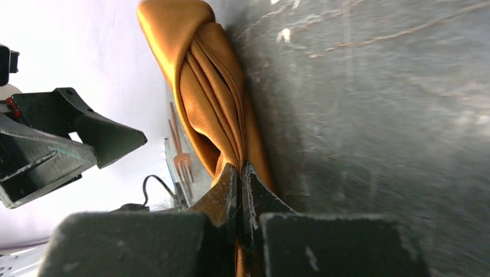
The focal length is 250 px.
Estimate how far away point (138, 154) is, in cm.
74.9
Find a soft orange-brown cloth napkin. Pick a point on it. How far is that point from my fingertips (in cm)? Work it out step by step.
Where the fingertips would meet: pixel (241, 167), depth ≈ 15.0 cm
Soft orange-brown cloth napkin: pixel (184, 34), depth ≈ 16.5 cm
Forward = object depth - fingertip depth = 16.5 - 15.0 = 1.5 cm
Right of the fingertips ≈ -3.8 cm
Down from the fingertips ≈ -8.7 cm
Distance = √(forward² + right² + down²) = √(1.5² + (-3.8)² + (-8.7)²) = 9.6 cm
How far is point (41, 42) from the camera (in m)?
0.551
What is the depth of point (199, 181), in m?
0.398
